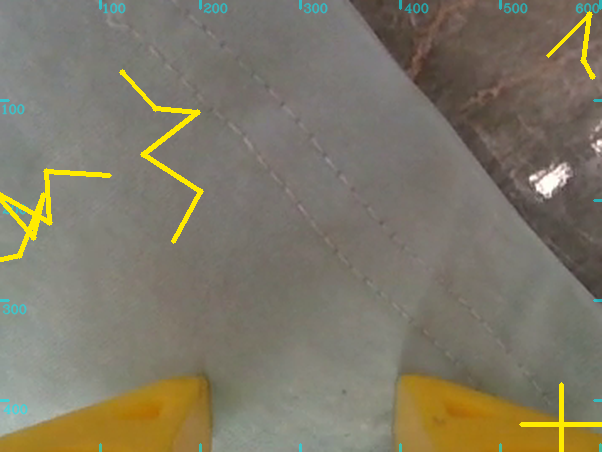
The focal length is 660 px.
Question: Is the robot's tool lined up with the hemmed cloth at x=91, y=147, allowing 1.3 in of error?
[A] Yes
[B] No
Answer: [B] No

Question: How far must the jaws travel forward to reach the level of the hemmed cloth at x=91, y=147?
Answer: 0.4 in

